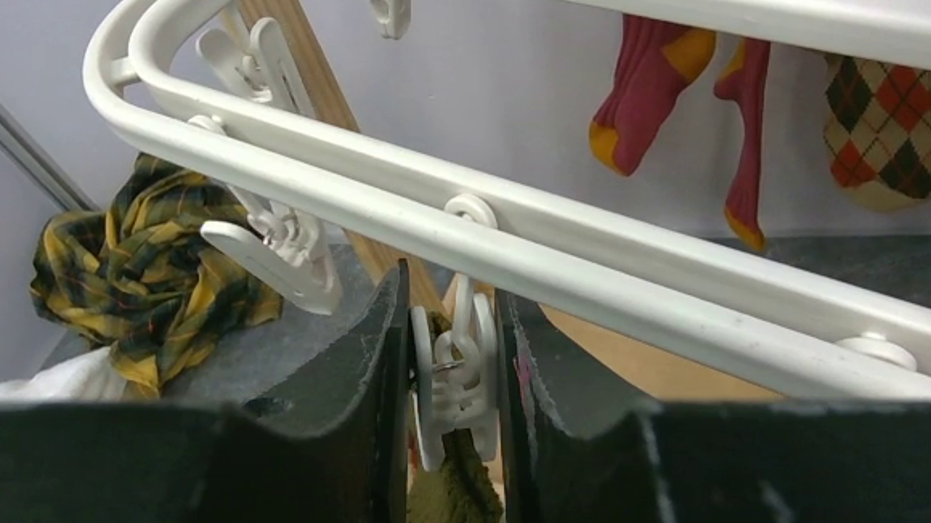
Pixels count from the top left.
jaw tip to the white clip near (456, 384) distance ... 2.5 centimetres
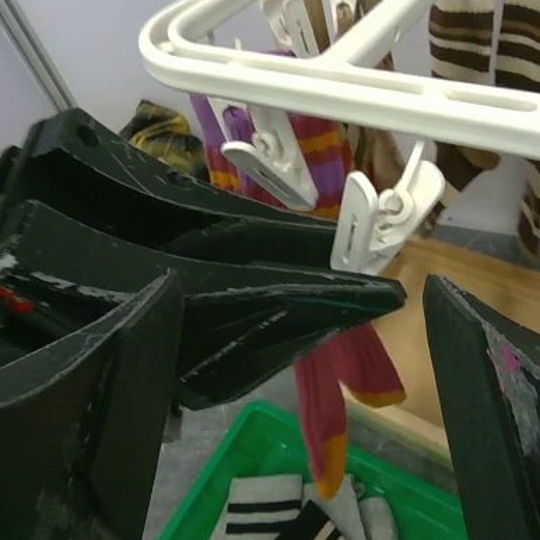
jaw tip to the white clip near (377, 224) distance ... 4.1 centimetres
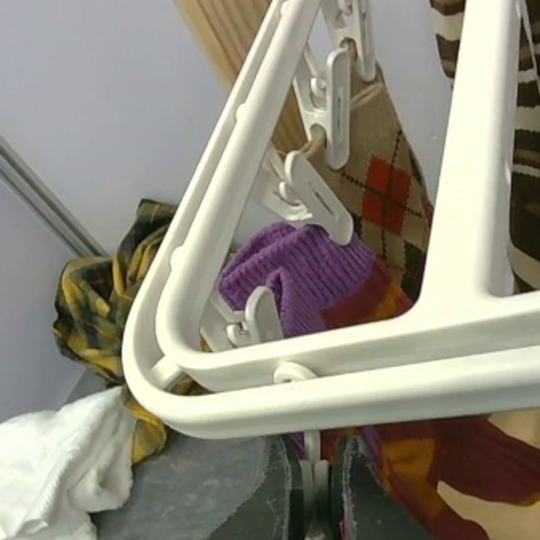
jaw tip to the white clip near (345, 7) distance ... 22.5 centimetres
